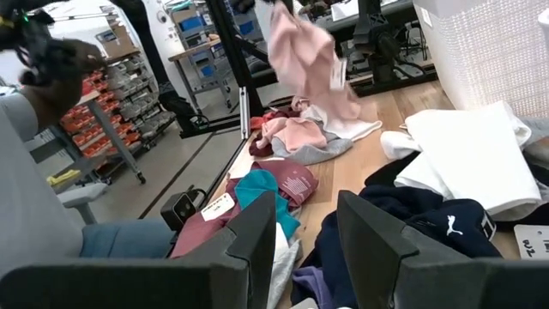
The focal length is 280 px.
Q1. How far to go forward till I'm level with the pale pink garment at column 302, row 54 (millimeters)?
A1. Roughly 435 mm.

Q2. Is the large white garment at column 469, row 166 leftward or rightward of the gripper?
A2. That's right.

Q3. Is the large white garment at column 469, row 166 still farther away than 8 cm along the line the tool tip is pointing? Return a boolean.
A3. true

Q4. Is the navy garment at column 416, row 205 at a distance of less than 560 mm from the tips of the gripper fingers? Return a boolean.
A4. true

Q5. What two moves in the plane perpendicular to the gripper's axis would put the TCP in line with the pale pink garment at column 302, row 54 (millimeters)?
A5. Aligning the claw with the pale pink garment at column 302, row 54 in gripper coordinates takes 32 mm to the right and 52 mm up.

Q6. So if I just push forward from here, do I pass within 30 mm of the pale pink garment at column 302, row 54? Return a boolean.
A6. false

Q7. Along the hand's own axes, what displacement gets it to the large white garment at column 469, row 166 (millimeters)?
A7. You'd move 194 mm to the right, 57 mm down and 176 mm forward.

